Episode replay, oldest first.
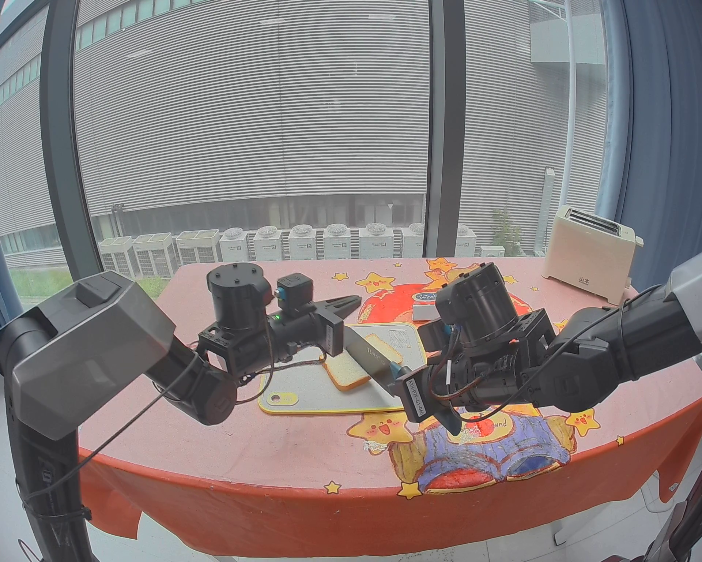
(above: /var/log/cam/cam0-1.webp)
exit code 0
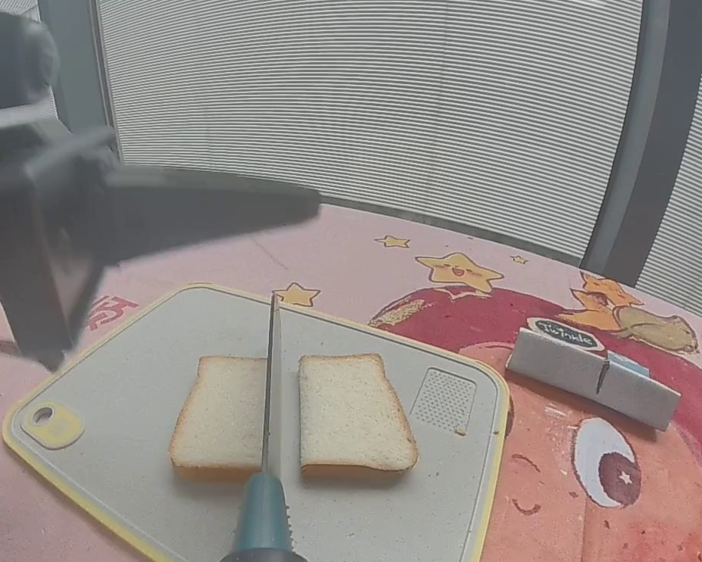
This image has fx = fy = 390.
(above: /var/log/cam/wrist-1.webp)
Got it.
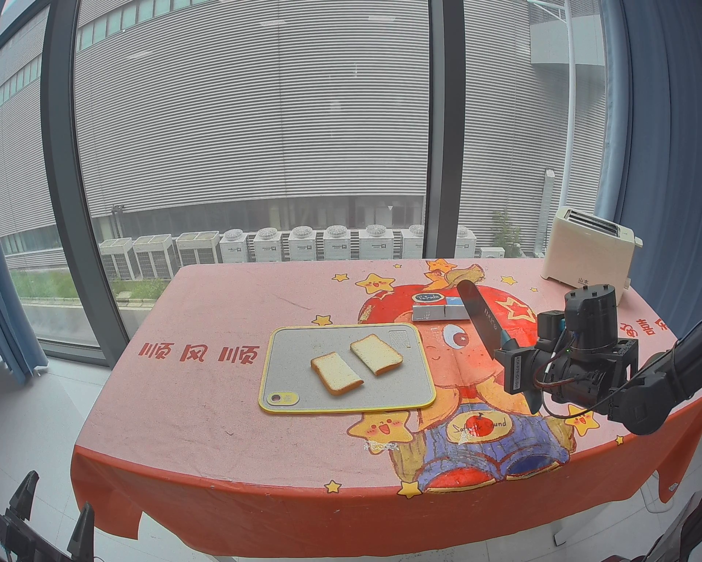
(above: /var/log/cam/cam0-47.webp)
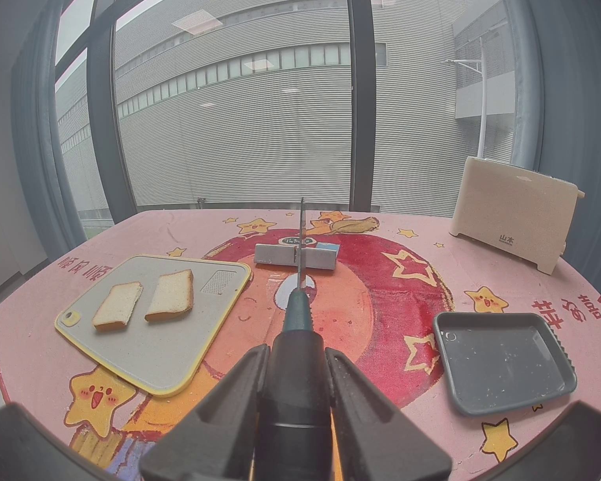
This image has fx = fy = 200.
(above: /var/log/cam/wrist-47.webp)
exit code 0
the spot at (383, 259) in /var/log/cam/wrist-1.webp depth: 0.405 m
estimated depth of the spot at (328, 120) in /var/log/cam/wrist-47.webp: 0.732 m
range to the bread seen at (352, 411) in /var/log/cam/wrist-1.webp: 0.195 m
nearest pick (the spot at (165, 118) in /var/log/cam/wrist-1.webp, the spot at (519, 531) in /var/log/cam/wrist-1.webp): the spot at (519, 531) in /var/log/cam/wrist-1.webp
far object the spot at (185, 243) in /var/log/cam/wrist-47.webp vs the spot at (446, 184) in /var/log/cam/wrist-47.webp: the spot at (446, 184) in /var/log/cam/wrist-47.webp
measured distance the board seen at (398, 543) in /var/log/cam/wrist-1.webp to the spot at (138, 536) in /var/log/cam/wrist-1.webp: 0.113 m
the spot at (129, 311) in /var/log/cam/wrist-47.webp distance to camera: 0.190 m
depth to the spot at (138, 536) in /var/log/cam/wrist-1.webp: 0.125 m
